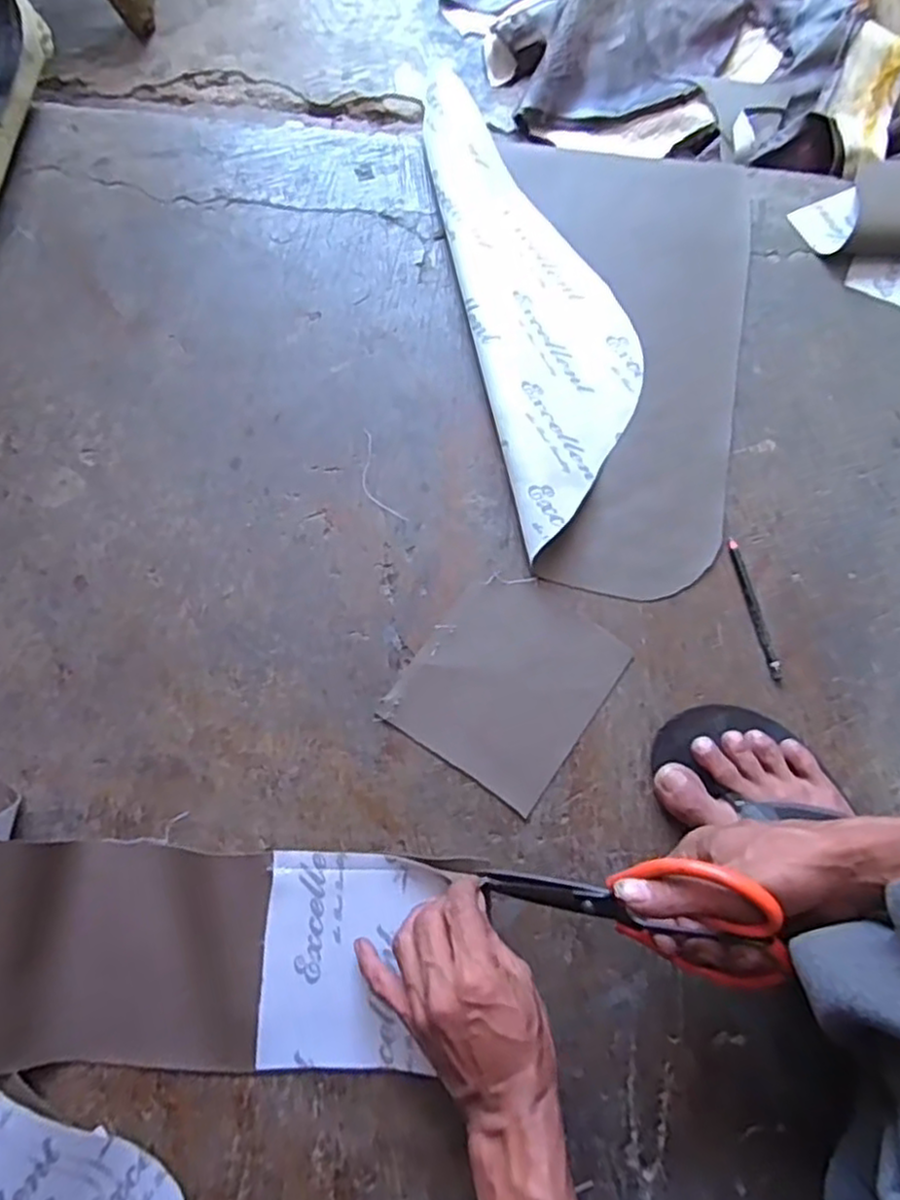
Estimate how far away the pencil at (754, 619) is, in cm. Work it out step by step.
Edge pixels: (729, 539), (780, 684)
Physical size across the line of sight ≈ 12.9 cm
Size in the image = √((780 - 729)² + (684 - 539)²) = 154 px
Focal length ≈ 710 px
Depth = focal length × physical size / size in the image = 710 × 12.9 / 154 = 59.5 cm
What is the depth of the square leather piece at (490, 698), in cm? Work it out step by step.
Edge pixels: (563, 602), (448, 765)
Physical size across the line of sight ≈ 16.2 cm
Size in the image = √((563 - 448)² + (765 - 602)²) = 199 px
Depth = focal length × physical size / size in the image = 710 × 16.2 / 199 = 57.8 cm
